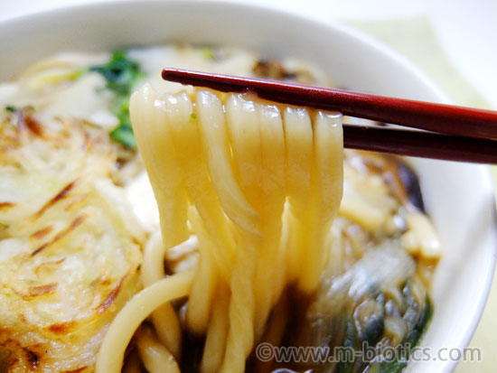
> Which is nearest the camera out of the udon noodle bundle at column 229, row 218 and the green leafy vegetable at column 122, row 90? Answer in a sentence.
The udon noodle bundle is nearer.
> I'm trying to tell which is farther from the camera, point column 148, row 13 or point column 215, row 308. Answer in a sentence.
Point column 148, row 13 is further.
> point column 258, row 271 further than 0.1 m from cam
Yes
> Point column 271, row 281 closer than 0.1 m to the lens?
No
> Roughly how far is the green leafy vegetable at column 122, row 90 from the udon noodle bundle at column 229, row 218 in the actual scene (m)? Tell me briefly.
Close to 0.121 m.
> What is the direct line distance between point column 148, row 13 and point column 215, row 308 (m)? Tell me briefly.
Somewhere around 0.147 m.
